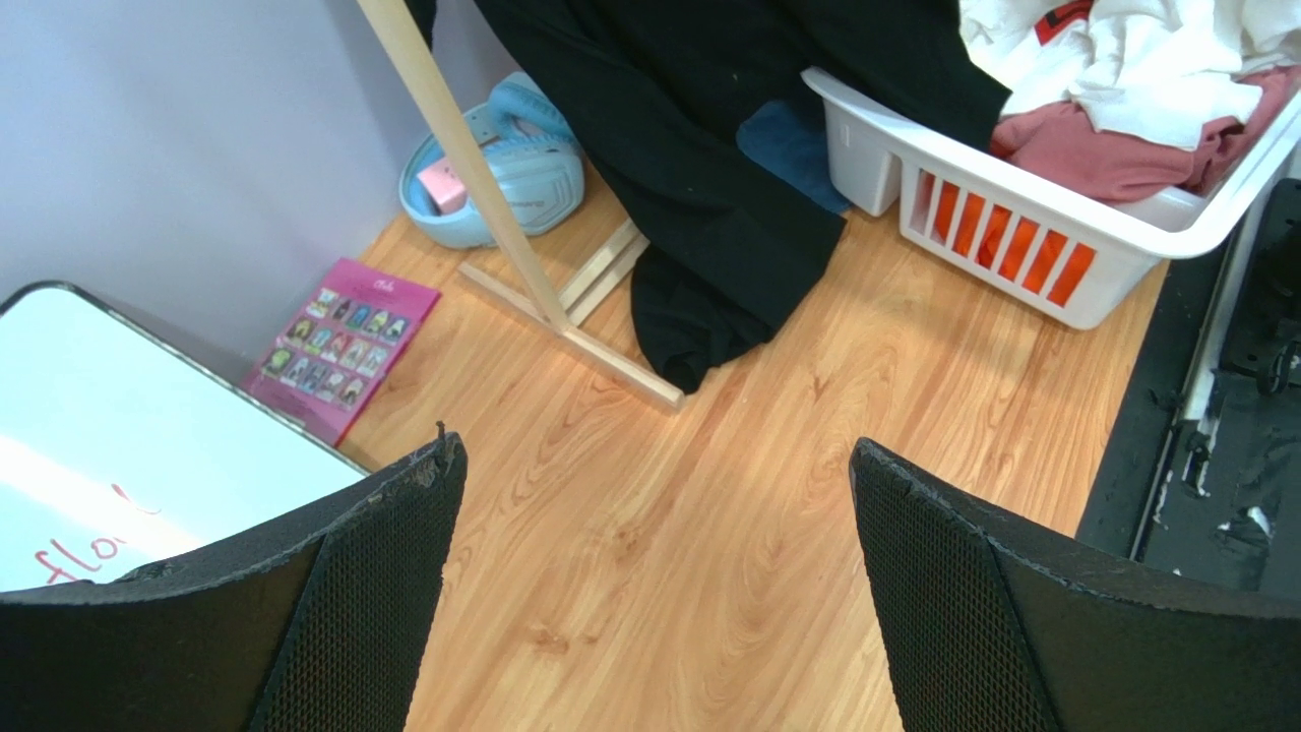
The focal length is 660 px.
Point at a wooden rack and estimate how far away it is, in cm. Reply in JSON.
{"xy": [562, 308], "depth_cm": 56.7}
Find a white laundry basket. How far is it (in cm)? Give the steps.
Location: (1077, 250)
Endpoints: (841, 193), (1241, 214)
Size in pixels = sqrt((1241 - 841)^2 + (214 - 193)^2) = 401 px
True size ≈ 28.2 cm
Distance = focal length * true size / size in pixels = 660 * 28.2 / 401 = 46.4 cm
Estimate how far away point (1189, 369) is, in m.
0.505
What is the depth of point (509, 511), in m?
0.534
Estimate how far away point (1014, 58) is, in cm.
55.9
